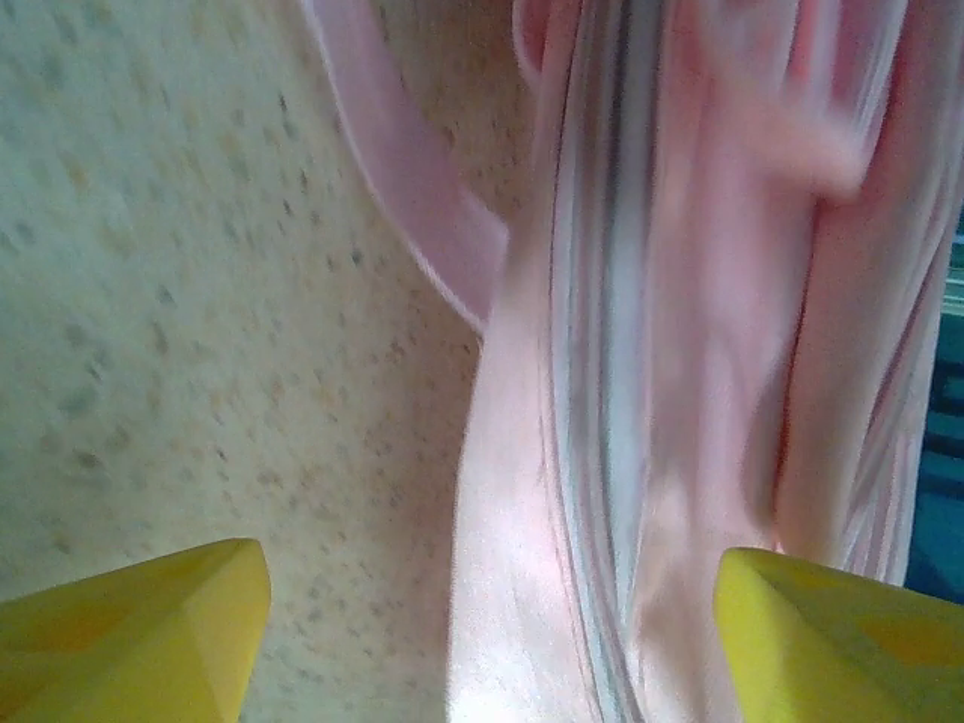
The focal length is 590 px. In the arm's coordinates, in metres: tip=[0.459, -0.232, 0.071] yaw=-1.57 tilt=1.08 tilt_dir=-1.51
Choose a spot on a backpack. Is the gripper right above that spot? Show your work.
Backpack: at (663, 392)
Going straight down, the gripper lands at: (249, 478)
Error right in the image ≈ 0.040 m
Error up in the image ≈ 0.018 m
Image right, in the arm's axes = (cos(yaw), sin(yaw)) = (cos(-1.57), sin(-1.57)) = (0.001, -1.000)
Image up, in the arm's axes = (-sin(yaw), cos(yaw)) = (1.000, 0.001)
Move = error right × image right + error up × image up = 0.040 × (0.001, -1.000) + 0.018 × (1.000, 0.001) = (0.018, -0.040) m
New position = tip + move = (0.459, -0.232) + (0.018, -0.040) = (0.477, -0.272) m
Length of the move = √(0.018² + (-0.040)²) = 0.044 m
Lined up (within 0.02 m)? 0.044 ≥ 0.02, so no
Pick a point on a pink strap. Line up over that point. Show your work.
Pink strap: at (424, 226)
Going straight down, the gripper lands at: (249, 478)
Error right in the image ≈ 0.058 m
Error up in the image ≈ 0.040 m
Image right, in the arm's axes = (cos(yaw), sin(yaw)) = (cos(-1.57), sin(-1.57)) = (0.001, -1.000)
Image up, in the arm's axes = (-sin(yaw), cos(yaw)) = (1.000, 0.001)
Move = error right × image right + error up × image up = 0.058 × (0.001, -1.000) + 0.040 × (1.000, 0.001) = (0.040, -0.058) m
New position = tip + move = (0.459, -0.232) + (0.040, -0.058) = (0.499, -0.290) m
Length of the move = √(0.040² + (-0.058)²) = 0.070 m
Lined up already (within 0.02 m)? 0.070 ≥ 0.02, so no
